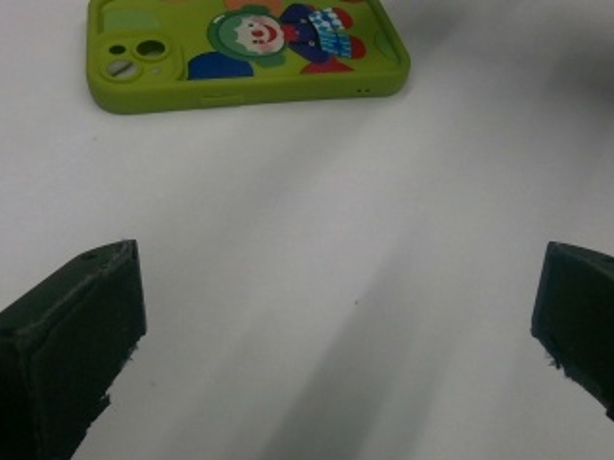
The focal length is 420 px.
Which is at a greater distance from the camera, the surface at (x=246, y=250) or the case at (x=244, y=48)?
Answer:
the case at (x=244, y=48)
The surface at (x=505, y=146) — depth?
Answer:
8 in
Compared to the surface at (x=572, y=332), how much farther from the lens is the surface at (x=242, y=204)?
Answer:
3 in
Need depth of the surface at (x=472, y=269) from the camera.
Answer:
6 in
